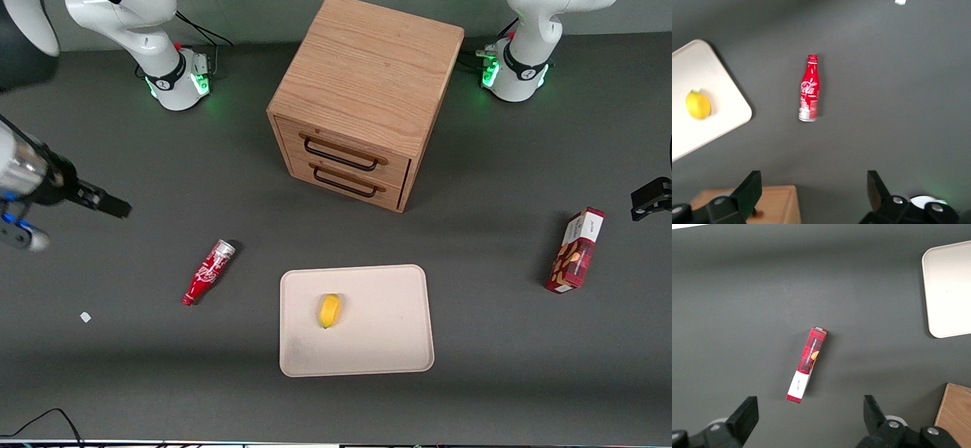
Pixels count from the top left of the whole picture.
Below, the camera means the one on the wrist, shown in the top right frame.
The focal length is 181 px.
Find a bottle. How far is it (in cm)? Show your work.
Position in the image: (808, 88)
Endpoints: (807, 121), (812, 54)
Size in pixels = sqrt((812 - 807)^2 + (121 - 54)^2) = 67 px
Real size ≈ 18.4 cm
Distance from the camera = focal length * real size / size in pixels = 181 * 18.4 / 67 = 49.7 cm
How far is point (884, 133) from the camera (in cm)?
55.7
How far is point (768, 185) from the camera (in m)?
0.60
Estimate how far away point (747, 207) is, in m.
0.12
